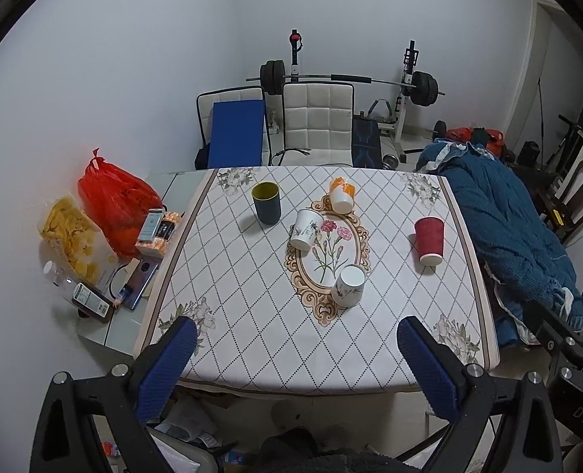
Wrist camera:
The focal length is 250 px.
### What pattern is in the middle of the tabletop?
It has a round, brown-toned ornamental design with a reddish flower-like motif inside.

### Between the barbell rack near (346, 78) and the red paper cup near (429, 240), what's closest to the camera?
The red paper cup.

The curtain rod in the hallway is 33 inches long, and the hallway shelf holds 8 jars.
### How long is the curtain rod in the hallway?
33 inches

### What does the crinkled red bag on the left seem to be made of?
Thin plastic

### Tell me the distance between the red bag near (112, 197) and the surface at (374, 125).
2.188 m.

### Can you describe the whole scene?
A pale table with a decorated top stands in a room, with several cans or cup-like items spread over it. Behind it are chairs and a barbell on a rack, with plastic bags and other items on the left and a heap of dark blue fabric on the right. Dark gripper fingers show at the bottom corners.

